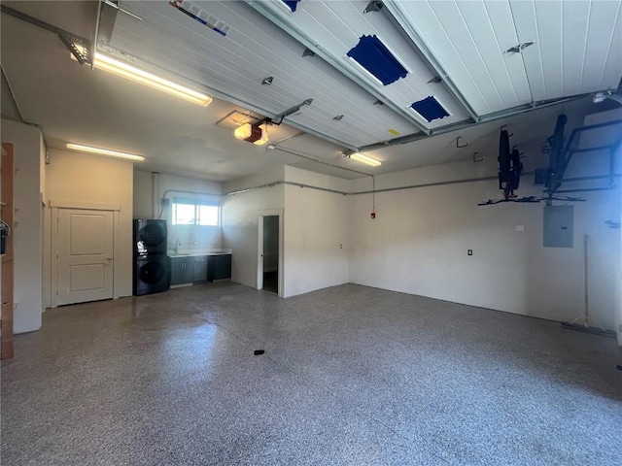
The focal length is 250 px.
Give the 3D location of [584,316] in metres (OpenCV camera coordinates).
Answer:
(4.39, 1.33, 4.03)

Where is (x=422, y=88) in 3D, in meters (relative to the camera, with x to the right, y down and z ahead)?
(1.16, -1.50, 2.61)

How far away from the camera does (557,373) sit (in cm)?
271

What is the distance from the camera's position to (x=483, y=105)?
293 cm

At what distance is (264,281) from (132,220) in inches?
144

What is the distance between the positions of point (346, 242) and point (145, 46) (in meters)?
6.14

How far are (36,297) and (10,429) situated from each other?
266cm

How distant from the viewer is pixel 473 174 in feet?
16.9

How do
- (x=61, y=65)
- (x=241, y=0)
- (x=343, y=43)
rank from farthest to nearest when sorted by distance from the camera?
1. (x=61, y=65)
2. (x=343, y=43)
3. (x=241, y=0)

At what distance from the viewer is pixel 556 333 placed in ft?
12.4

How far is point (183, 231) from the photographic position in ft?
24.0

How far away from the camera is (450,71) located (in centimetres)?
231

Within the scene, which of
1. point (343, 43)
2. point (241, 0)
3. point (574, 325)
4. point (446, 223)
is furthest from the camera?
point (446, 223)

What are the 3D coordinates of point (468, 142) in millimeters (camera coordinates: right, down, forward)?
(2699, -1553, 4289)

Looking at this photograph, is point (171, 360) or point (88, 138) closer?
point (171, 360)

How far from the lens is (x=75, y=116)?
136 inches

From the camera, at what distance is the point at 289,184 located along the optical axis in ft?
19.1

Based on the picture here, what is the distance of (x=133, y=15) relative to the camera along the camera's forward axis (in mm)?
1707

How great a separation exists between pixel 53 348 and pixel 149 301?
216 cm

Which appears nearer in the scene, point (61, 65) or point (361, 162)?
point (61, 65)

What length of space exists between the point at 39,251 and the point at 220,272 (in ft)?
12.9

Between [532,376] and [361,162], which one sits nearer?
[532,376]

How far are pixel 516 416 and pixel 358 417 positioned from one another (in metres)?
1.32
